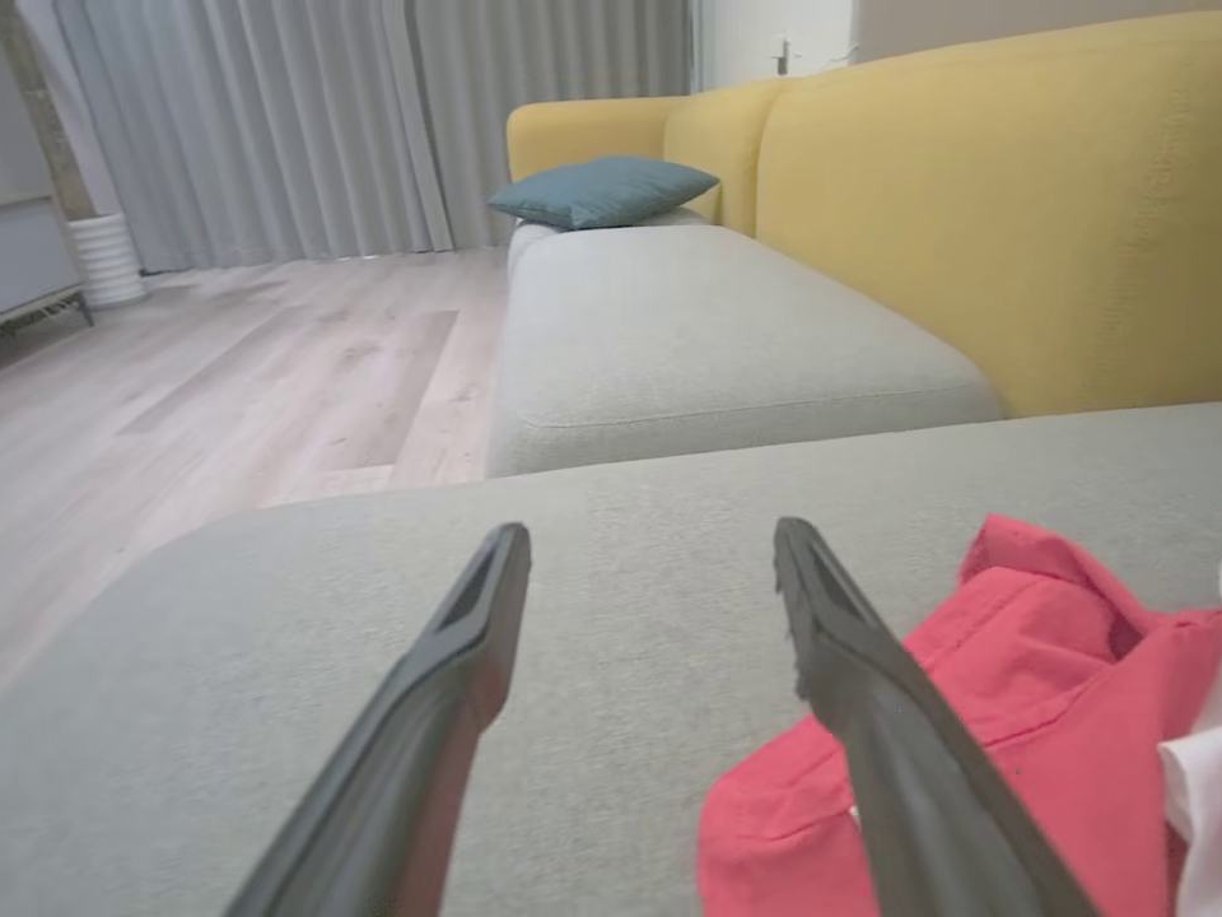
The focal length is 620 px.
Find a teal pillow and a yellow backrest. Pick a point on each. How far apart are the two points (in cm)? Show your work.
Teal pillow: at (606, 192), depth ≈ 159.8 cm
Yellow backrest: at (1092, 192), depth ≈ 58.3 cm
Offset across the image ≈ 71.7 cm
Depth offset = 159.8 − 58.3 = 101.5 cm
Total distance = √(offset across the image² + depth offset²) = √(71.7² + 101.5²) = 124.3 cm
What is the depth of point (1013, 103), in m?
0.683
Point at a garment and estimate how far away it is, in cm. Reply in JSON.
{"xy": [1025, 651], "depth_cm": 23.2}
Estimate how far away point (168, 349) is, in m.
2.053
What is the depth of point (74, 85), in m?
2.831
